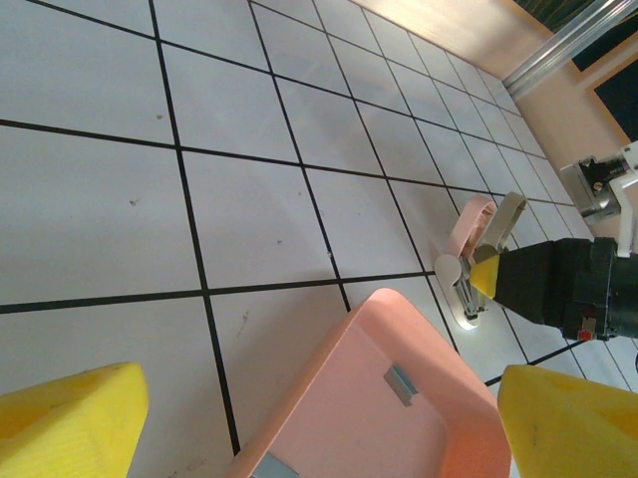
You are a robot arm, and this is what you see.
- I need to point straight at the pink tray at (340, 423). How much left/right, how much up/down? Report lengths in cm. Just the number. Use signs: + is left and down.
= -1.2, 12.4
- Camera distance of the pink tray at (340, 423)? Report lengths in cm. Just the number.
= 22.7
